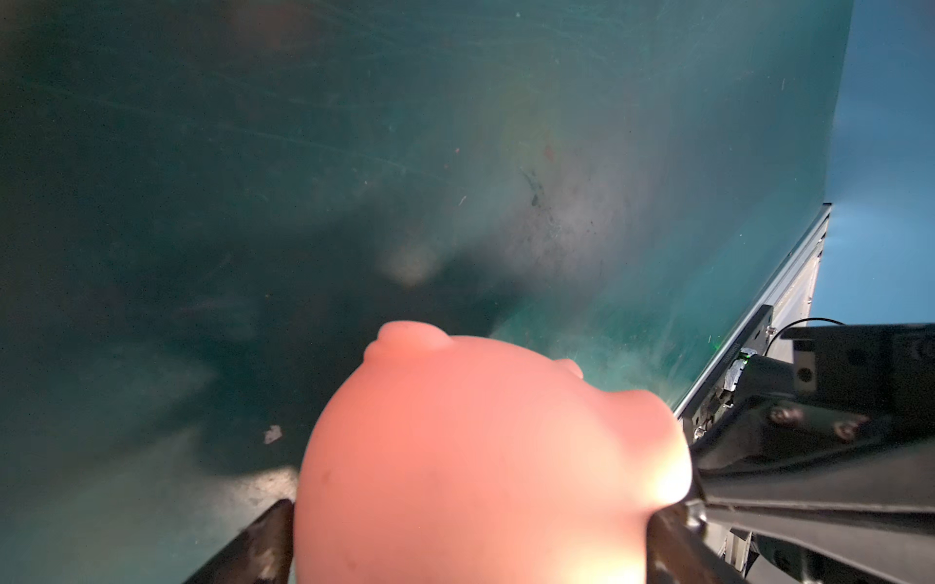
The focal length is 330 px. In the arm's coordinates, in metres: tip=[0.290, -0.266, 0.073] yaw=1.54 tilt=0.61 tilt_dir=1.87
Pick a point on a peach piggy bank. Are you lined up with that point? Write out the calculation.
Peach piggy bank: pixel (482, 471)
Going straight down, the gripper lands at: (463, 488)
Gap right in the picture ≈ -0.006 m (measured parallel to the ground, though from here the point appears right of the landing spot)
Gap up in the picture ≈ 0.021 m
Picture right, in the arm's axes = (cos(yaw), sin(yaw)) = (cos(1.54), sin(1.54)) = (0.031, 1.000)
Picture up, in the arm's axes = (-sin(yaw), cos(yaw)) = (-1.000, 0.031)
Move = gap right × picture right + gap up × picture up = -0.006 × (0.031, 1.000) + 0.021 × (-1.000, 0.031) = (-0.021, -0.005) m
Goal = tip + move = (0.290, -0.266) + (-0.021, -0.005) = (0.269, -0.271) m
Length of the move = √((-0.021)² + (-0.005)²) = 0.022 m
Lined up (within 0.02 m)? 0.022 ≥ 0.02, so no
